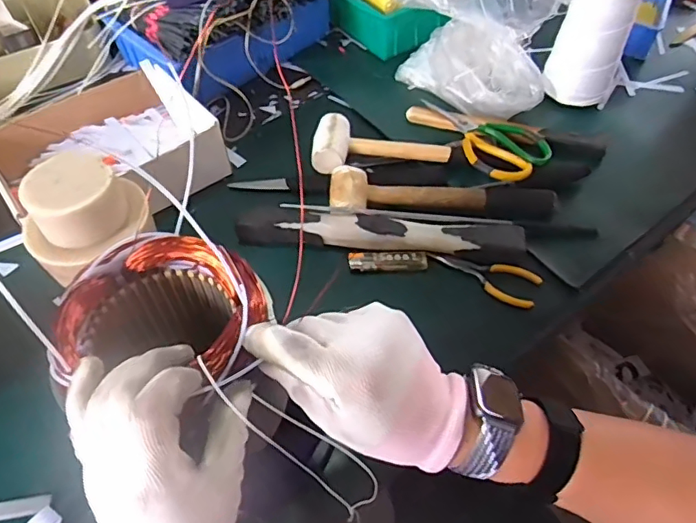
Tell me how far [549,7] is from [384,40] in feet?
0.842

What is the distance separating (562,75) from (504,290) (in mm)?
372

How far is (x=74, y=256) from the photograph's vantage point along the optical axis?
492mm

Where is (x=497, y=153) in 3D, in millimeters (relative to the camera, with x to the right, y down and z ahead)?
(187, -135, 670)

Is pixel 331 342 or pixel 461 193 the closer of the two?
pixel 331 342

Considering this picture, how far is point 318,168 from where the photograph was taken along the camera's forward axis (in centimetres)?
67.1

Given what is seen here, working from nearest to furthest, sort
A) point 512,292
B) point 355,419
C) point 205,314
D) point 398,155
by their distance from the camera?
point 355,419 → point 205,314 → point 512,292 → point 398,155

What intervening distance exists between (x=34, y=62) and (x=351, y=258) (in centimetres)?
56.0

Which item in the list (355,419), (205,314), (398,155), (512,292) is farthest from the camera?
(398,155)

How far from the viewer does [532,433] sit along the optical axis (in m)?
0.354

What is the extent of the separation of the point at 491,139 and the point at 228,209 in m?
0.347

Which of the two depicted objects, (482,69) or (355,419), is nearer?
(355,419)

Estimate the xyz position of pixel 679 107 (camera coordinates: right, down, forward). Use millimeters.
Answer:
(482, -225, 782)

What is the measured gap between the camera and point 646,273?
1.025 m

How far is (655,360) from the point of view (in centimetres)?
118.5

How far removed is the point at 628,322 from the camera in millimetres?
1162

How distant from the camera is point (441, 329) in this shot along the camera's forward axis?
23.25 inches

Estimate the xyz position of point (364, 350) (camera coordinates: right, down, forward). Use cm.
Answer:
(0.9, 5.2, 31.4)

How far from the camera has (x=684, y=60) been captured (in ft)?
2.808

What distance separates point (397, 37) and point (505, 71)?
17.2 cm

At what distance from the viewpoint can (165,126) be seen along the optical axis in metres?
0.721

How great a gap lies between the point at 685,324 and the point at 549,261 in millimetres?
606

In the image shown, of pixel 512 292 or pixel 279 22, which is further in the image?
pixel 279 22
